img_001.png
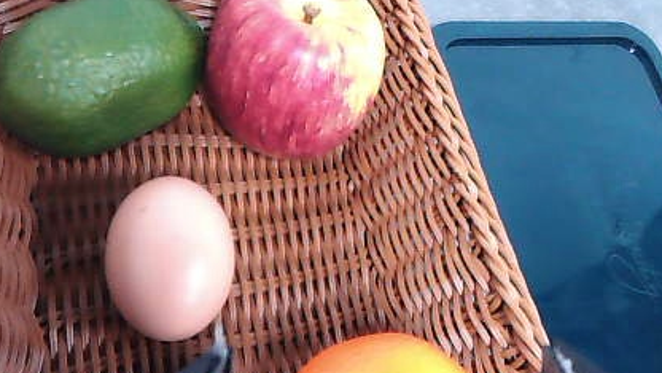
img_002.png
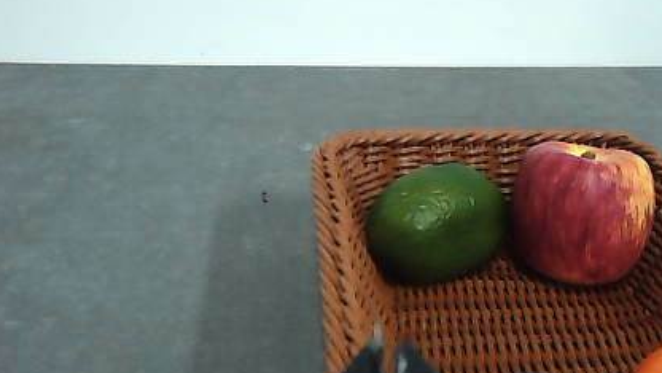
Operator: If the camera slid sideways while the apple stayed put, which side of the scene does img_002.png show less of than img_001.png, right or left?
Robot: right
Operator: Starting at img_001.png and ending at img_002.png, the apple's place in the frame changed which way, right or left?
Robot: right
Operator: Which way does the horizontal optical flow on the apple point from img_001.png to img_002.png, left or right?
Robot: right
